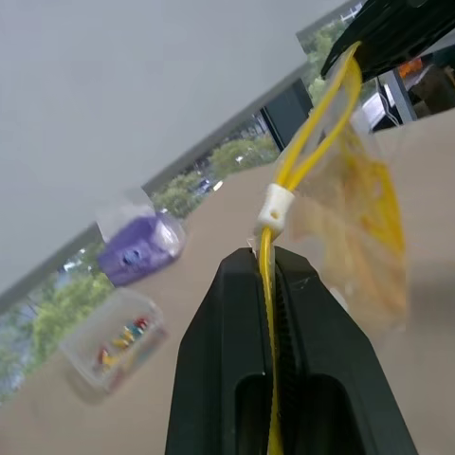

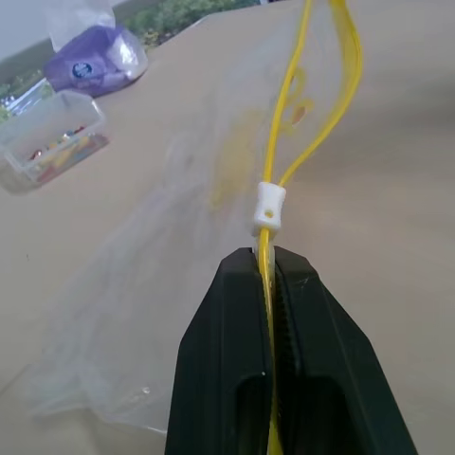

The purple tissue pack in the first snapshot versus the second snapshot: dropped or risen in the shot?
Dropped

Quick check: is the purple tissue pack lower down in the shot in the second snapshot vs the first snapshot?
No

